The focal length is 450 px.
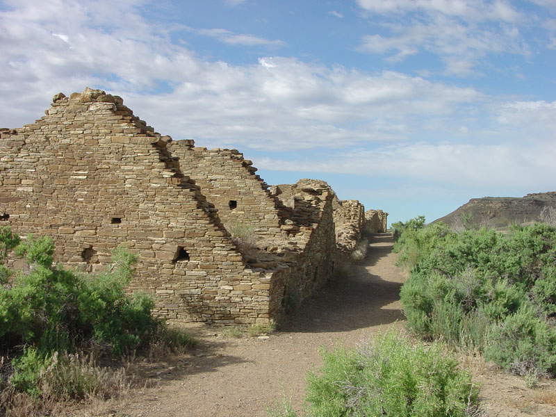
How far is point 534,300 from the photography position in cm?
894

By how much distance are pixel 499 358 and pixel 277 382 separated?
10.6 feet

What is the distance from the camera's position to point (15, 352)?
587cm

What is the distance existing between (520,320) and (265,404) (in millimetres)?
4221

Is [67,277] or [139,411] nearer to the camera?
[139,411]

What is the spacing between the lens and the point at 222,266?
8.65 meters

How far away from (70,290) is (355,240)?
17.4 meters

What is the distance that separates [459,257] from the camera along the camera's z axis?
10.1m

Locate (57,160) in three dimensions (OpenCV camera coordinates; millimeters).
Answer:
(-4594, -1006, 9391)

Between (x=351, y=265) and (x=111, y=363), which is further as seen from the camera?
(x=351, y=265)

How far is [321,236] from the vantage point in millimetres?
13438

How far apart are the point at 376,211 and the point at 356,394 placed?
3771 cm

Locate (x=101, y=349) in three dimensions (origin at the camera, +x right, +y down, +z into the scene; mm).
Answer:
(-2504, 2000, 6410)

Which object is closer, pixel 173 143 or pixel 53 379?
pixel 53 379

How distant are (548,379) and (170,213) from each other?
6804 mm

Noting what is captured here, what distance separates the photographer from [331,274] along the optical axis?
15.5 m

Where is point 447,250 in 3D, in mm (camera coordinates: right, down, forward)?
(3897, 964, 10344)

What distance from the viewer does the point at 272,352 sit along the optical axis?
7508 millimetres

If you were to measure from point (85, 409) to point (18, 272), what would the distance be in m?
2.63

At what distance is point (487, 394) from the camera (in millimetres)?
5527

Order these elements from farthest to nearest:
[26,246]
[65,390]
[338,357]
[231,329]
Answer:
[231,329], [26,246], [65,390], [338,357]

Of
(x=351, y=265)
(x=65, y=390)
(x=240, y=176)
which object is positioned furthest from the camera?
(x=351, y=265)

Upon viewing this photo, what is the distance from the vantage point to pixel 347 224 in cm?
2391
